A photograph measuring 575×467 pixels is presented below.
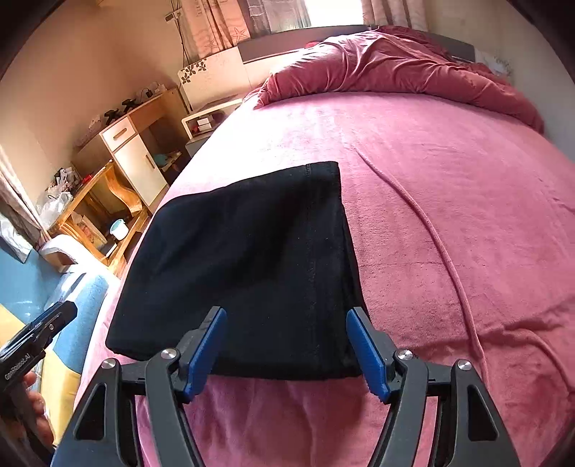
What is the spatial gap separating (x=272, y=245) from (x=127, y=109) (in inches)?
80.64

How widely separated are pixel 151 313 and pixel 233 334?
0.097 metres

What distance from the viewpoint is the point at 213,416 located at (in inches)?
6.69

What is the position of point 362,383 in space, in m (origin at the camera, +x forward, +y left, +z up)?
(0.168, -0.070, -0.123)

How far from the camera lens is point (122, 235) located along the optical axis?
100.9cm

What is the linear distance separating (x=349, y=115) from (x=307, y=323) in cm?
61.8

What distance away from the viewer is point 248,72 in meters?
1.218

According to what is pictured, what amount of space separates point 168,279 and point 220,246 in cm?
7.0

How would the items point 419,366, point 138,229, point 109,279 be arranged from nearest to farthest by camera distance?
point 419,366
point 109,279
point 138,229

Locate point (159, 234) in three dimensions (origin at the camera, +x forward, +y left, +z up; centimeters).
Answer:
(24.9, 16.5, 2.0)

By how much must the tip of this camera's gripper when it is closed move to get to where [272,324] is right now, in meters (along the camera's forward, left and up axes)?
(0.024, 0.012, -0.017)

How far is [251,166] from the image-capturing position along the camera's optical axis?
0.446m

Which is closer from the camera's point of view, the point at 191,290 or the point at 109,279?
the point at 191,290

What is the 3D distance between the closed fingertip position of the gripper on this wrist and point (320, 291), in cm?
3.5

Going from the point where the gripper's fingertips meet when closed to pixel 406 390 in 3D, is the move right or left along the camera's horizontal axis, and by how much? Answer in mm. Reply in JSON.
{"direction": "right", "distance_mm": 38}

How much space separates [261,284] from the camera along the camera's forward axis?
180mm

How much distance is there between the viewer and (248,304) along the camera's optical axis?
0.559 ft

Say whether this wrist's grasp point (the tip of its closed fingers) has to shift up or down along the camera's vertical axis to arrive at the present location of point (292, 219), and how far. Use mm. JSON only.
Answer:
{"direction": "up", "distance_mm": 64}

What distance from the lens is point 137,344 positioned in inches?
6.17

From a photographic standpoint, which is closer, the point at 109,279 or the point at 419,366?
the point at 419,366

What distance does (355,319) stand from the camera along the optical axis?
0.339ft

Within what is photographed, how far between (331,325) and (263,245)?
0.095 m

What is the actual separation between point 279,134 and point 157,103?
1.671 meters

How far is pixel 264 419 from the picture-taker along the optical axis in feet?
0.538

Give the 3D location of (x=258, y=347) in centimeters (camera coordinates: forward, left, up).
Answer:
(14.4, 2.0, -6.9)

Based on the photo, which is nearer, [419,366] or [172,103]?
[419,366]

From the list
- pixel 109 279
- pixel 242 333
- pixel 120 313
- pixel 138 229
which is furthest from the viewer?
pixel 138 229
